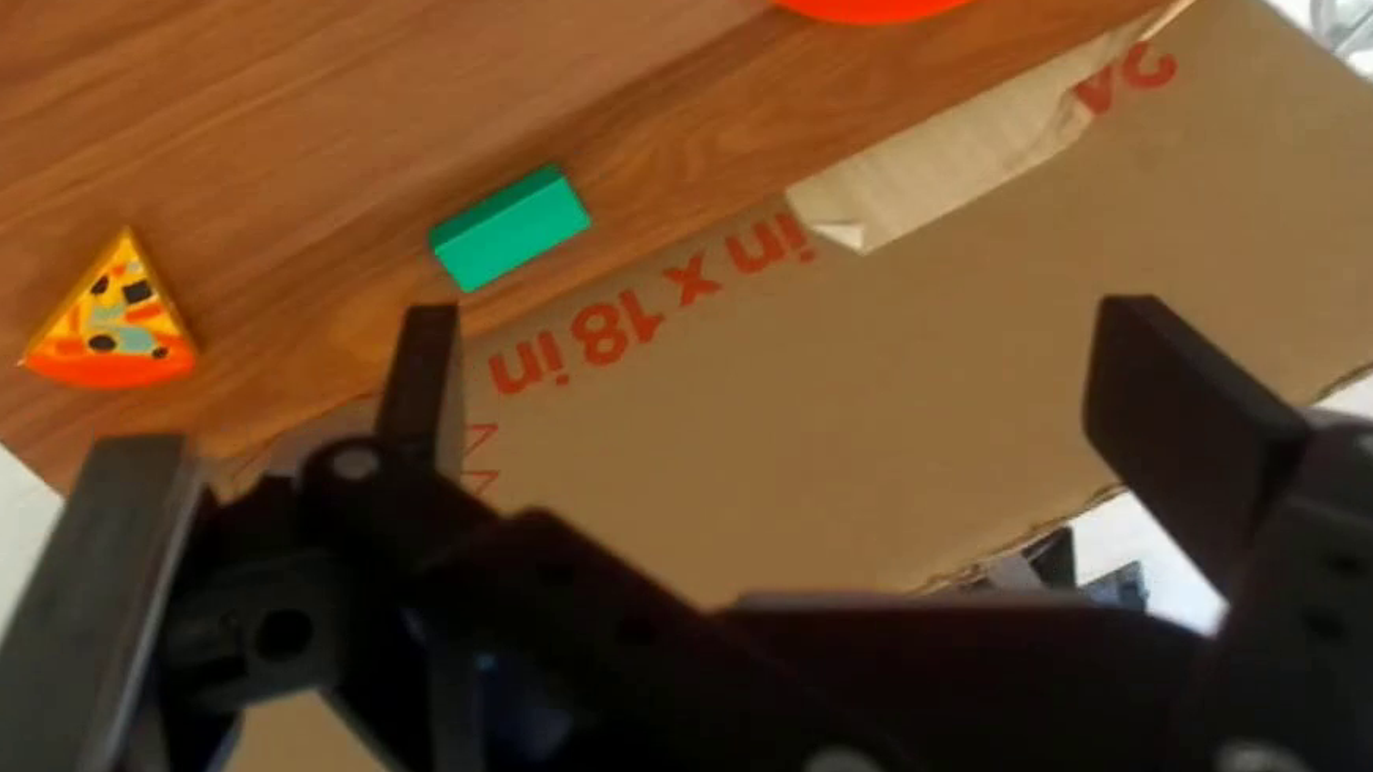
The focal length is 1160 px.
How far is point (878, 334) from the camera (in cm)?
45.9
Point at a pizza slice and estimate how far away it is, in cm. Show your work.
Pixel: (115, 325)
Edges: (71, 294), (172, 377)
Span in pixels = √((172 − 71)² + (377 − 294)²) = 131 px
Real span ≈ 5.1 cm
Distance from the camera = focal length × real span ÷ span in pixels = 1160 × 5.1 ÷ 131 = 45.2 cm
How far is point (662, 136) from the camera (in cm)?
46.6
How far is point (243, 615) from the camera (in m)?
0.11
